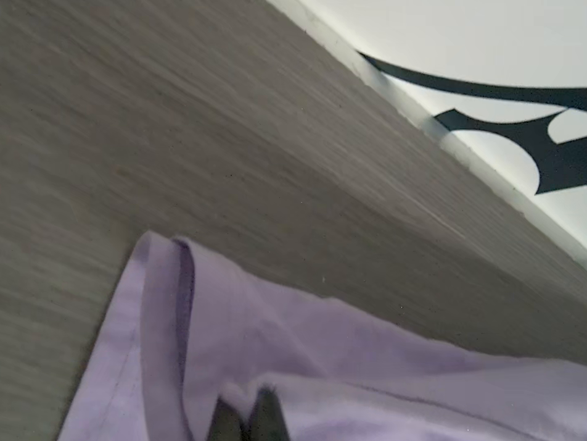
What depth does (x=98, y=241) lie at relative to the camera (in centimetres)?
15.0

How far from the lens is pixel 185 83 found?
17.5 cm

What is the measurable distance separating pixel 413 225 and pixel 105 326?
176 millimetres

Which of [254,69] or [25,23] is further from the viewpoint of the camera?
[254,69]

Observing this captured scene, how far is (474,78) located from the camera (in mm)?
268

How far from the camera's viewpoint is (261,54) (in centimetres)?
19.9

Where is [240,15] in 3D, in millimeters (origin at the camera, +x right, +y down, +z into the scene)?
(-27, -94, 193)

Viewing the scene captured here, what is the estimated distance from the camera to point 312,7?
0.246m

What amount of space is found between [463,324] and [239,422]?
0.717 feet

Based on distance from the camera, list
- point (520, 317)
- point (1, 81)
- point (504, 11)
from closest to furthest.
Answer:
point (1, 81), point (504, 11), point (520, 317)

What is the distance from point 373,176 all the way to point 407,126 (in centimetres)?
4.2

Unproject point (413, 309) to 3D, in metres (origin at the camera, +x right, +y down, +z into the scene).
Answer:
(0.065, 0.045, 0.246)

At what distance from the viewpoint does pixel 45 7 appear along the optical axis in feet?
0.468

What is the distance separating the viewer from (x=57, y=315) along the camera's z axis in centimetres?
14.0

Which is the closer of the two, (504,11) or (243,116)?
(243,116)

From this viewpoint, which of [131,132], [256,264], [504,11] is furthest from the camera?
[504,11]

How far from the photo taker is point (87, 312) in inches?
5.76

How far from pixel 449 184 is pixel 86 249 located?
0.219 metres

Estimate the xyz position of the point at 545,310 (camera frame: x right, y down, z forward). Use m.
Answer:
(0.176, 0.058, 0.326)

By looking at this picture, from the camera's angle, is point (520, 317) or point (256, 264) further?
point (520, 317)

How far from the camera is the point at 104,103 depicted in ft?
0.505

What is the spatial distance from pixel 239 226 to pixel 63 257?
7.4 centimetres

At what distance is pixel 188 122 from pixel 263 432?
5.05 inches
